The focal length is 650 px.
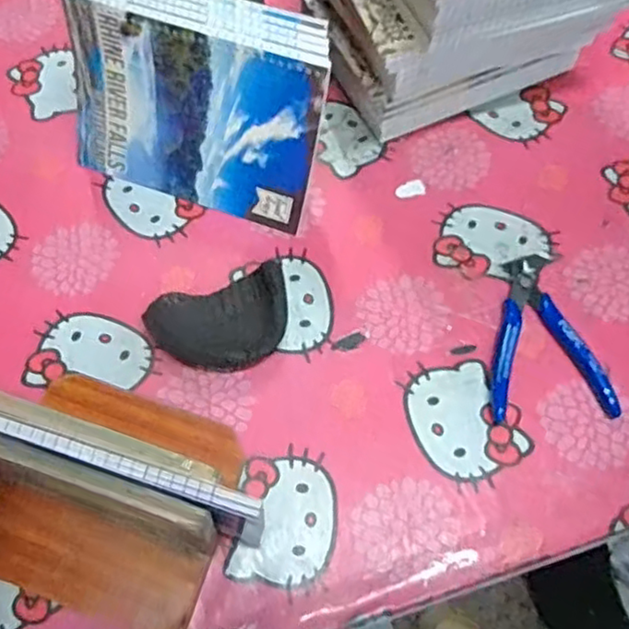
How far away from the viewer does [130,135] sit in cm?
50.4

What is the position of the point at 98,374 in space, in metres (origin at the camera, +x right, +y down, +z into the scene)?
(-0.156, 0.043, 0.456)

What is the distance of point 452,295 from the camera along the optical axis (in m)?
0.50

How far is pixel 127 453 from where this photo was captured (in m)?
0.32

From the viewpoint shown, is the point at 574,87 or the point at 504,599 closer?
the point at 574,87

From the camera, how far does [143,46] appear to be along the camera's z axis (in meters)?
0.44

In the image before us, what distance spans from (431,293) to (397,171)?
114 mm

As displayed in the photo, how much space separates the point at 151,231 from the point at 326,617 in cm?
30.4

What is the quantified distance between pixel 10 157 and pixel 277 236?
0.794ft

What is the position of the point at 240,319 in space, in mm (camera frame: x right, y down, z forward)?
(-55, 3, 472)

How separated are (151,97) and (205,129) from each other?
47 millimetres

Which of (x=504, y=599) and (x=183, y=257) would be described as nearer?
(x=183, y=257)

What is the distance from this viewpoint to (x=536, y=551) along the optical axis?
0.43 metres

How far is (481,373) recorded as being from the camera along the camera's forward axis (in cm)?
47.8

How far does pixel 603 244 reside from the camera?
53.1 cm

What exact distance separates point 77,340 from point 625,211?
44.3 centimetres

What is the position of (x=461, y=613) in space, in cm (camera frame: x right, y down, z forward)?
(24.8, 51.2, 116.7)

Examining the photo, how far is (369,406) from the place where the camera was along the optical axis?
0.47 metres

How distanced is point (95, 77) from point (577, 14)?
1.201 ft

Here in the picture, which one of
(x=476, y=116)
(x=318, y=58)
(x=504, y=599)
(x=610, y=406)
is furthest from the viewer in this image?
(x=504, y=599)

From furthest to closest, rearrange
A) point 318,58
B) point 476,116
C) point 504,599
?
point 504,599, point 476,116, point 318,58

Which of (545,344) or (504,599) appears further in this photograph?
(504,599)

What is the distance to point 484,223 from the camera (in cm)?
53.2
